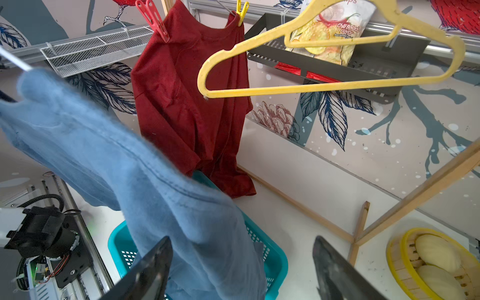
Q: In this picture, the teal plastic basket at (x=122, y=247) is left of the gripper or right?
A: Compared with the jaws, the teal plastic basket is off to the left.
